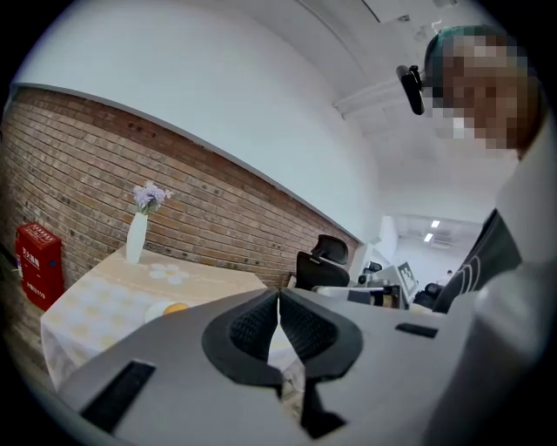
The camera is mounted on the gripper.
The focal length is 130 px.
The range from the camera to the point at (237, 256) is 0.98 metres.
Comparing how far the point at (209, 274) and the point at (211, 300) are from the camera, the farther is the point at (209, 274).
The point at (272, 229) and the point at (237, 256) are 0.37 metres apart.
